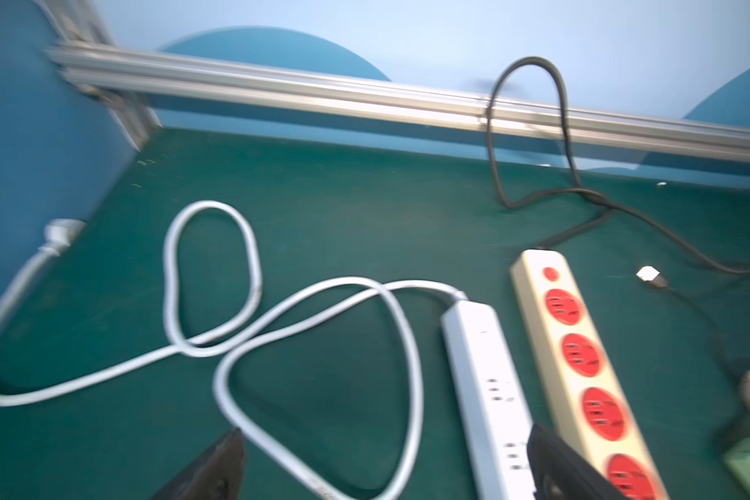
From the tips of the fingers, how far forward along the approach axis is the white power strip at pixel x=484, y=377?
Around 9.4 cm forward.
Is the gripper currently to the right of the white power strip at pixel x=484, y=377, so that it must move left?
No.
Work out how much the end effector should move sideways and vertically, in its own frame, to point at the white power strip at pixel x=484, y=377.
The gripper should go 7.5 cm right and 7.5 cm down.
